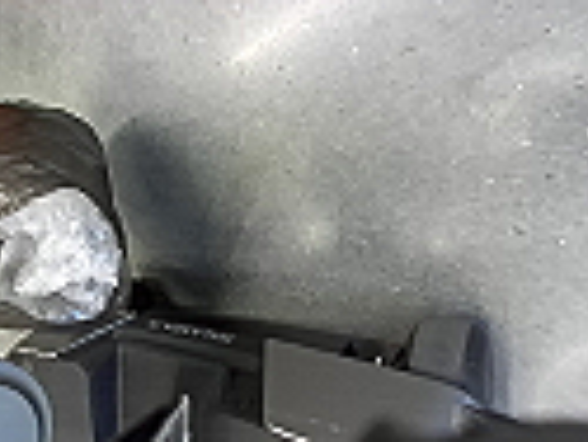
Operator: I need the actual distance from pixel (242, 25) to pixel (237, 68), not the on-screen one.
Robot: 5.6cm
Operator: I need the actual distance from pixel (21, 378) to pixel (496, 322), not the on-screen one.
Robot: 49.0cm
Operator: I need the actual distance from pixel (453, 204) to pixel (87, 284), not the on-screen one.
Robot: 45.1cm
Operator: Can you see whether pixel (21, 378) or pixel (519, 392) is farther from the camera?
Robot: pixel (519, 392)
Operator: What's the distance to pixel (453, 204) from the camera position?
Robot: 50.9cm
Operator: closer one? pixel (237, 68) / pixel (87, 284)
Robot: pixel (87, 284)
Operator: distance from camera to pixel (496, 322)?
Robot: 51.7cm
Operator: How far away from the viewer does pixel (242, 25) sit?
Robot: 58.3cm
